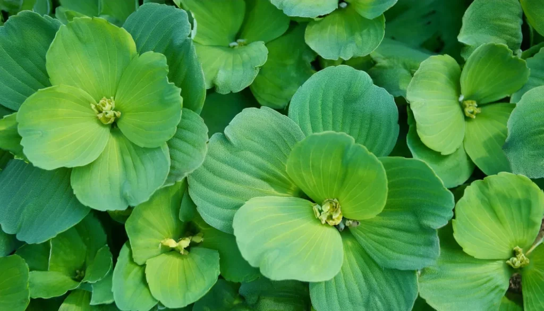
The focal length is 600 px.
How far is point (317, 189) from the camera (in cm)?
31.7
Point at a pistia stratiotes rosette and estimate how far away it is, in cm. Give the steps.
Pixel: (466, 109)
Edge pixels: (440, 177), (491, 43)
Size in pixels = √((491 - 440)² + (177 - 43)²) = 143 px
Real size ≈ 8.4 cm
Distance from the camera = focal length · real size / size in pixels = 600 · 8.4 / 143 = 35.2 cm
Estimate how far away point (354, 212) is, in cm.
31.4
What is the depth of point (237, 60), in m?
0.364
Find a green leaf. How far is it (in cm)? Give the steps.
Pixel: (245, 165)
Edge pixels: (201, 215), (286, 117)
Size in pixels = √((286 - 201)² + (215 - 117)²) = 130 px
Real size ≈ 7.0 cm
Distance from the camera = focal length · real size / size in pixels = 600 · 7.0 / 130 = 32.3 cm
